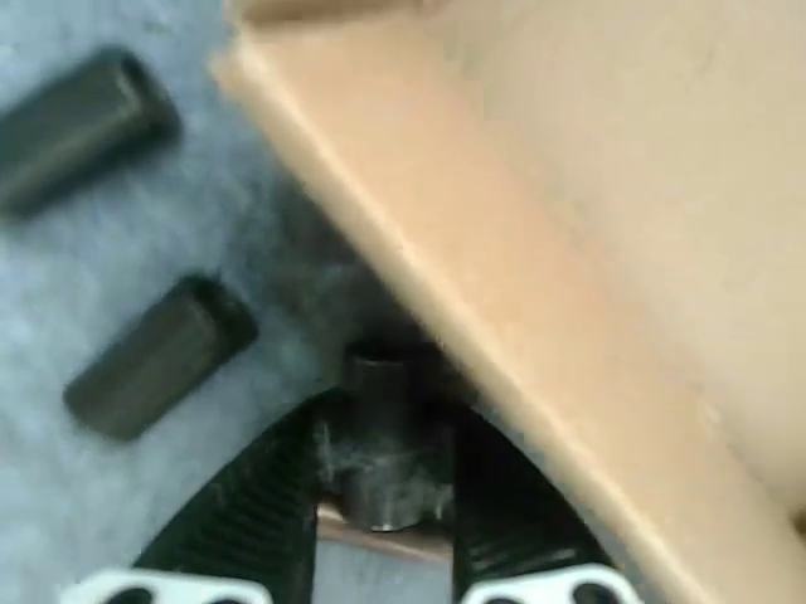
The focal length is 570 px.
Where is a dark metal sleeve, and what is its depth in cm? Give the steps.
Position in the image: (105, 107)
Edges: (46, 86), (92, 169)
Apparent size = √((92 - 46)² + (169 - 86)²) = 95 px
Physical size ≈ 1.5 cm
Distance from the camera = focal length · physical size / apparent size = 570 · 1.5 / 95 = 9.0 cm
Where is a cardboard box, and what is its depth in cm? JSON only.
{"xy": [569, 176], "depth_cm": 10.8}
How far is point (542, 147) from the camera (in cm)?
10.6
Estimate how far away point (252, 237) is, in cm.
11.4
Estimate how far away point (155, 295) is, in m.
0.117
